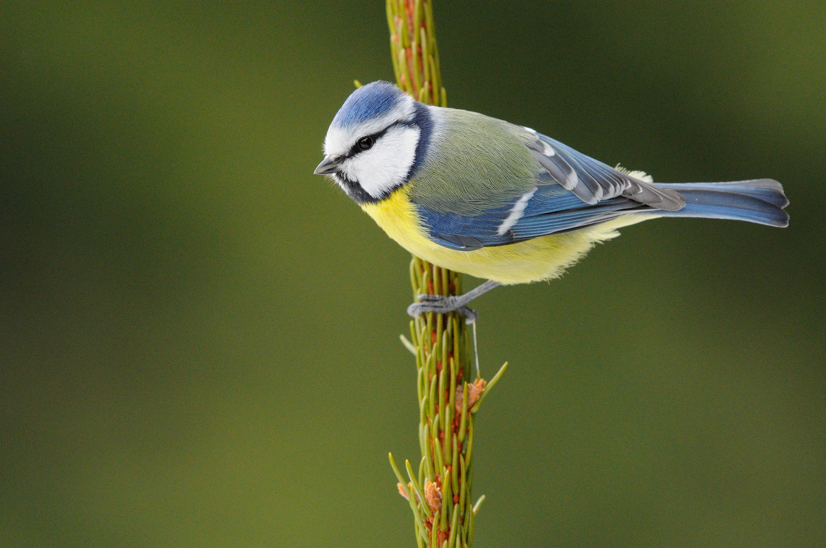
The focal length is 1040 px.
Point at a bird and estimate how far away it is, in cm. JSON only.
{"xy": [502, 193], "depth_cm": 25.2}
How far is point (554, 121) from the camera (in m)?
0.34
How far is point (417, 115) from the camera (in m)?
0.25
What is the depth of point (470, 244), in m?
0.25
